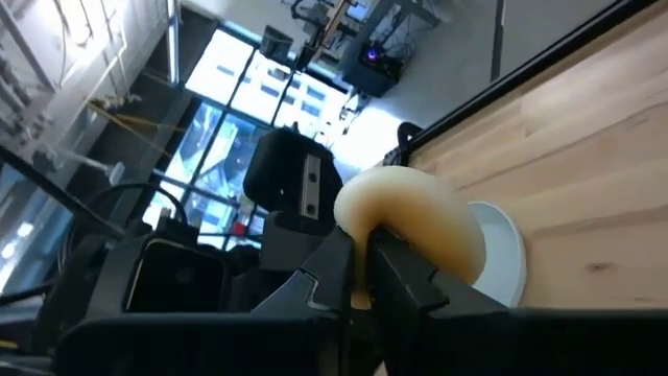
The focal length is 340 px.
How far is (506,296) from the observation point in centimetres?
37.3

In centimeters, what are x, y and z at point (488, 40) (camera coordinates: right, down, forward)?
(104.0, -96.4, 223.6)

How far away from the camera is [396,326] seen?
0.076 meters

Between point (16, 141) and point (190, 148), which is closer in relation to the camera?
point (16, 141)

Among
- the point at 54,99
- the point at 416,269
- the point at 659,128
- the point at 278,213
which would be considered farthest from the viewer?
the point at 54,99

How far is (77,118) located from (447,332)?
4.494 metres

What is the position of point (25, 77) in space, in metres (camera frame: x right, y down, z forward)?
(-2.450, -0.858, 2.682)

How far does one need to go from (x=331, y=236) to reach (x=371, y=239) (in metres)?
0.011

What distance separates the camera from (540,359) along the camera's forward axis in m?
0.035

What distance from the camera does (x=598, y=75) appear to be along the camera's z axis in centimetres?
37.9

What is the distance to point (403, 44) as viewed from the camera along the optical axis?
11.555ft

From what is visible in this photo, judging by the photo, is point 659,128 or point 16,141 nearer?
point 659,128

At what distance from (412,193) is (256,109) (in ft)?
15.906

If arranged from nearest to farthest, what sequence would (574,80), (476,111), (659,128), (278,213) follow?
1. (278,213)
2. (659,128)
3. (574,80)
4. (476,111)

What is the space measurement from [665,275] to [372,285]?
297 millimetres

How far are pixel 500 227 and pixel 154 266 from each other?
0.394 m

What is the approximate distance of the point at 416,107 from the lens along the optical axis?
111.85 inches

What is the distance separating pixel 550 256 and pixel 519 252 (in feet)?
0.099

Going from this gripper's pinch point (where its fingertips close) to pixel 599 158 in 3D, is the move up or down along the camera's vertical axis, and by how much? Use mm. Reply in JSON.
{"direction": "up", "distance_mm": 46}

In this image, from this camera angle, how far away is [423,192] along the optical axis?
0.100m

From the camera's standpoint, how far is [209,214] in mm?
4388

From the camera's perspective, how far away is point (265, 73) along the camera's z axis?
15.684 feet

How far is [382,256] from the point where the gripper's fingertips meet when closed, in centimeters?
2.6

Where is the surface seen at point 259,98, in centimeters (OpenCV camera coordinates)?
(-101.9, -120.9, 473.5)

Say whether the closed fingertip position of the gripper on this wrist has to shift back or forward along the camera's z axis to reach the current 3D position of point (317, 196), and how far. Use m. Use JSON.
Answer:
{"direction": "forward", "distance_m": 0.087}

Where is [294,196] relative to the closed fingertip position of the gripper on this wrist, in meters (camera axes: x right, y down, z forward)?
(-0.033, -0.012, 0.091)

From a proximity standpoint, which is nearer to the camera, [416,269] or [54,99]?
[416,269]
